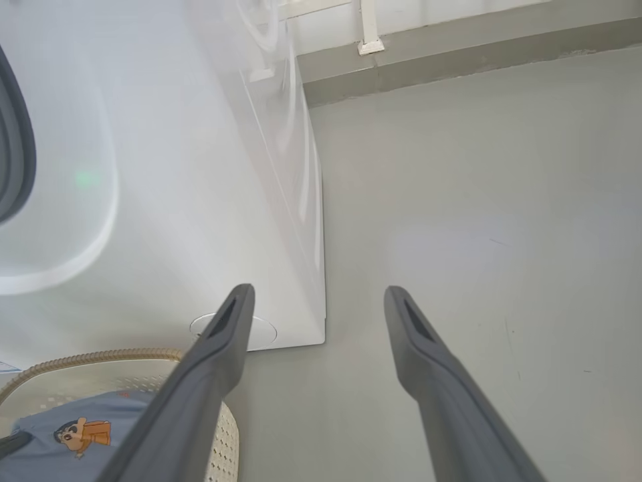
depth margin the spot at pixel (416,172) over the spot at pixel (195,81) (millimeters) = 476
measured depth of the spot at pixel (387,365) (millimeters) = 415
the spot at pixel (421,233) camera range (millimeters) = 545
